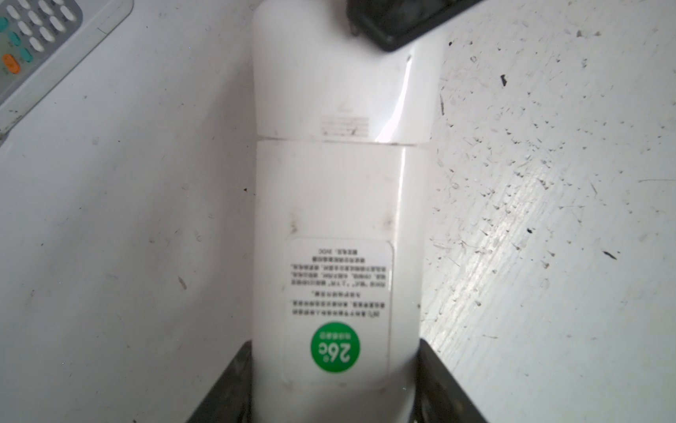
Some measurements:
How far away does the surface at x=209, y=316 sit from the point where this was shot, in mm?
165 millimeters
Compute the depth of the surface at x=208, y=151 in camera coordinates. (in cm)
16.6 centimeters
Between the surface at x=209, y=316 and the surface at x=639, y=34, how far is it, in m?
0.293 meters
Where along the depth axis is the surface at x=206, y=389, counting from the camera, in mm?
165 millimeters
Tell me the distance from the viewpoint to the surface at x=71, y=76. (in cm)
17.3 centimeters
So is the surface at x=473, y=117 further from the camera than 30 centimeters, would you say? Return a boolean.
false
